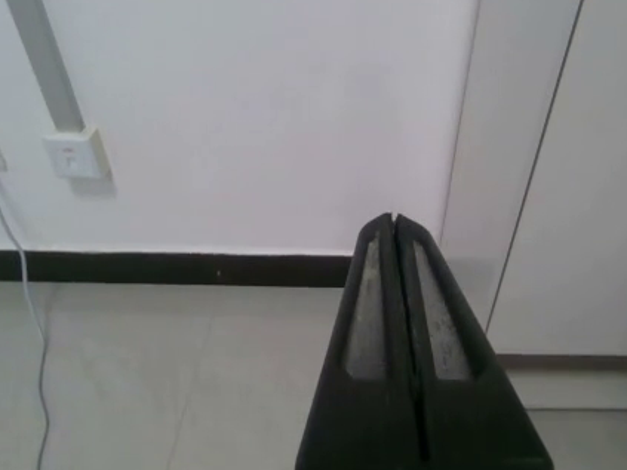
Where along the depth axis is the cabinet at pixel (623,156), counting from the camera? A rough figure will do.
I'd say 15 inches.
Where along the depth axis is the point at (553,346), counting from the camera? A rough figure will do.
I'd say 21 inches.
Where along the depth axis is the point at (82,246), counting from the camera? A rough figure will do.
I'd say 28 inches.
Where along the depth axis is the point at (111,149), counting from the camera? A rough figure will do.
I'd say 25 inches.
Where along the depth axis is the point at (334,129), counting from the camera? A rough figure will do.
I'd say 24 inches.
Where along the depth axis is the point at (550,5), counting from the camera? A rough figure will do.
I'd say 13 inches.
